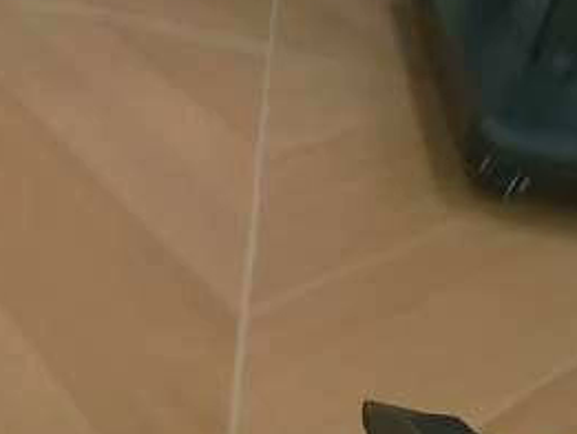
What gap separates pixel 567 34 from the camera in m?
0.772

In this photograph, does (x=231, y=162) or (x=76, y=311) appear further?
(x=231, y=162)

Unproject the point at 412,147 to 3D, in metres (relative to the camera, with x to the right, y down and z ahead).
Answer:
(0.103, -0.060, 0.783)

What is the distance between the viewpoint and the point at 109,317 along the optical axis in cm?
52.3

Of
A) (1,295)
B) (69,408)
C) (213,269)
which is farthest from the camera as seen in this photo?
(213,269)

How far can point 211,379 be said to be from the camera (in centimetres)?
50.8

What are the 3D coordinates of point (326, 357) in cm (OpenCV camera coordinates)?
(2.1, 8.7, 54.8)

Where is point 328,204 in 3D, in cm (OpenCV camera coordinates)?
(2.8, -0.9, 68.0)

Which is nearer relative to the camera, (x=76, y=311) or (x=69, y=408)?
(x=69, y=408)

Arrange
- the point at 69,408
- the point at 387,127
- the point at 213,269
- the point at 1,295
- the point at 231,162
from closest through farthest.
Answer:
the point at 69,408, the point at 1,295, the point at 213,269, the point at 231,162, the point at 387,127

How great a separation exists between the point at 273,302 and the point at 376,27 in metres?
0.491

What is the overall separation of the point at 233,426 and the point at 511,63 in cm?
43.3

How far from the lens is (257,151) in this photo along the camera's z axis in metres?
0.717

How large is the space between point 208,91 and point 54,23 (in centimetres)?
17.9

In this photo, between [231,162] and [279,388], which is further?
[231,162]

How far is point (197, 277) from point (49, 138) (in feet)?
0.608

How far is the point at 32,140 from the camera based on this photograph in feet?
2.142

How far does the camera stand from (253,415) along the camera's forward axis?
0.496 metres

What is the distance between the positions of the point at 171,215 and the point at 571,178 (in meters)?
0.299

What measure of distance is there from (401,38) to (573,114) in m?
0.284

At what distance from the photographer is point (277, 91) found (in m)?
0.809

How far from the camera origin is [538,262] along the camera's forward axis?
69.5 cm

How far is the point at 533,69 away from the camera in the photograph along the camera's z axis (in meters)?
0.776
